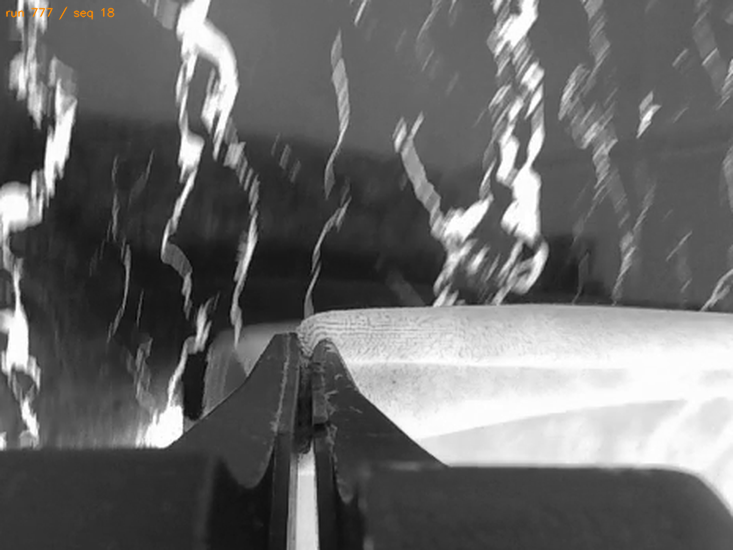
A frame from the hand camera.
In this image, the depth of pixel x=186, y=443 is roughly 0.083 m.
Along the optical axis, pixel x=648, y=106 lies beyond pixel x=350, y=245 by 0.070 m.
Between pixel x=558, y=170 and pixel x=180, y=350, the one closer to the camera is pixel x=180, y=350.
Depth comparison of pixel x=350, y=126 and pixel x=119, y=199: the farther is pixel x=350, y=126.
